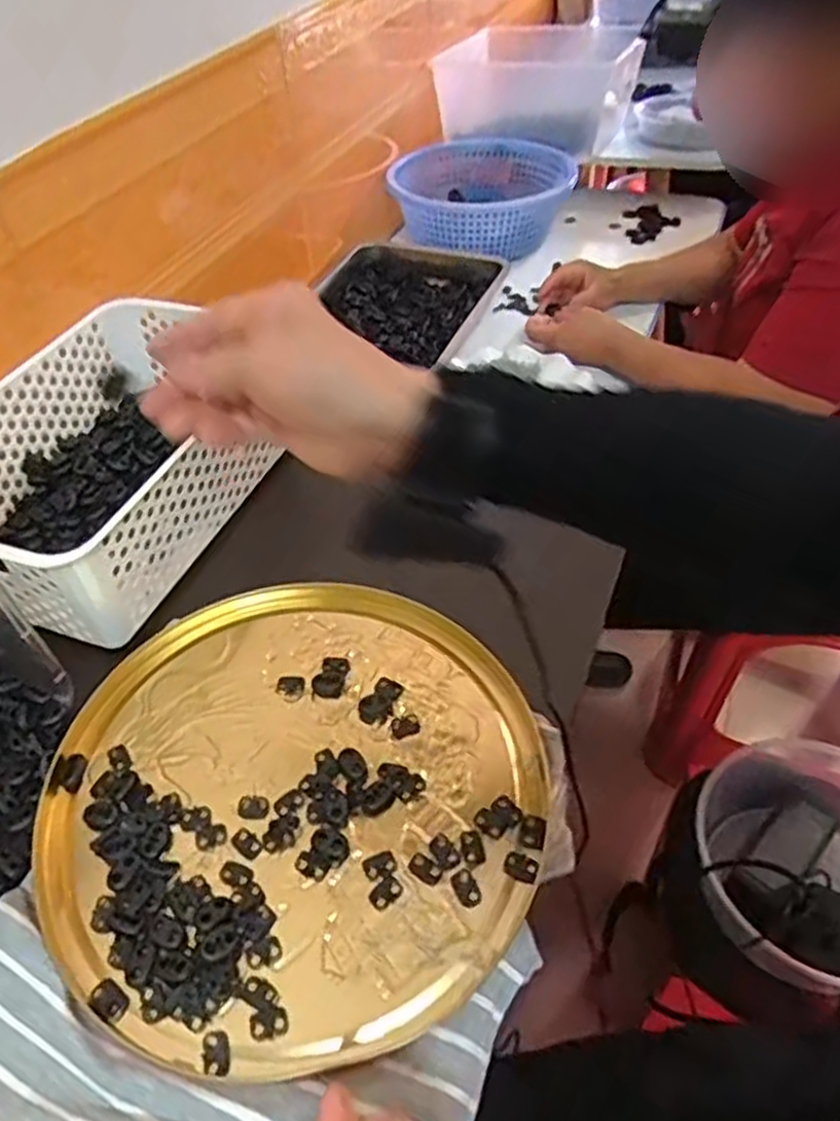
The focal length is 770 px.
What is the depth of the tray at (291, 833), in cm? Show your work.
Edges: (31, 840), (551, 840)
Physical size ≈ 31.4 cm
Size in pixels = 551 − 31 = 520 px
Distance from the camera = focal length × physical size / size in pixels = 770 × 31.4 / 520 = 46.5 cm
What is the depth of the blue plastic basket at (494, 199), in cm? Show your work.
Edges: (386, 173), (562, 205)
Physical size ≈ 27.4 cm
Size in pixels = √((562 − 386)² + (205 − 173)²) = 179 px
Distance from the camera = focal length × physical size / size in pixels = 770 × 27.4 / 179 = 117.9 cm
